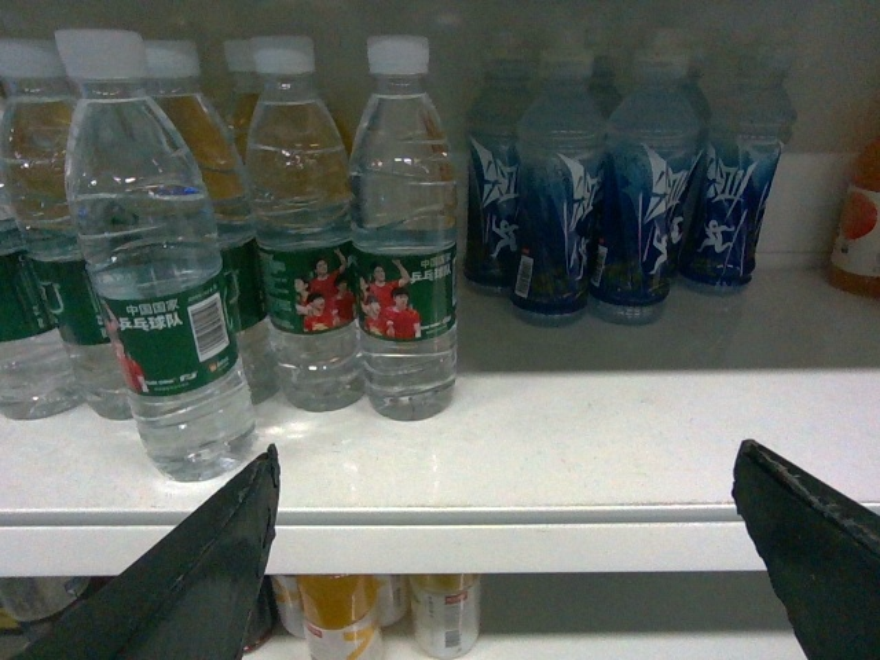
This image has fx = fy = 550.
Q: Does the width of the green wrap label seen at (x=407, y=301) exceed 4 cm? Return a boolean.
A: true
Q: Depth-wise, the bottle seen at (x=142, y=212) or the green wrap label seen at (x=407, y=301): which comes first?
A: the bottle
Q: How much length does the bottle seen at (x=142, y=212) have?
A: 22.2 cm
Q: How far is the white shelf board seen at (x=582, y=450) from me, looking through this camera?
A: 33.9 cm
